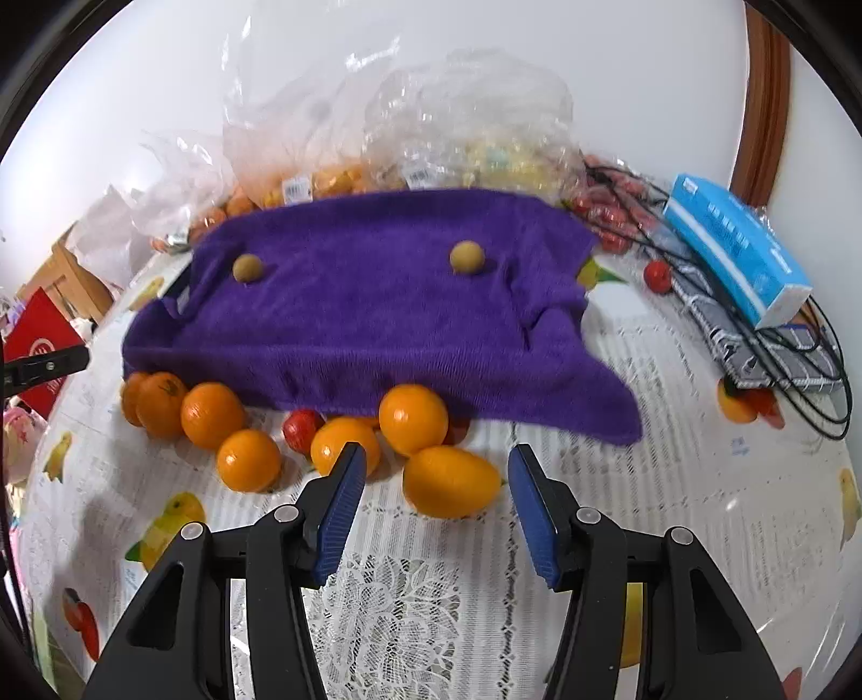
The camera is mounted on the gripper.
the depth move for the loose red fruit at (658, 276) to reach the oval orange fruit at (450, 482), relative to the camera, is closer
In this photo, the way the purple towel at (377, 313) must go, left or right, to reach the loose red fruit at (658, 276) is right.
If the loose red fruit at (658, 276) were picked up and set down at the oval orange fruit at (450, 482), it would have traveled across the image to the left.
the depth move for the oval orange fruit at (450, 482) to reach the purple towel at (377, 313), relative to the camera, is farther
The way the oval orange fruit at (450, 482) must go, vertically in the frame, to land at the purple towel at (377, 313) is up.
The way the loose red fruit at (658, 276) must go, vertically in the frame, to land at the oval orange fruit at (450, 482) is down.
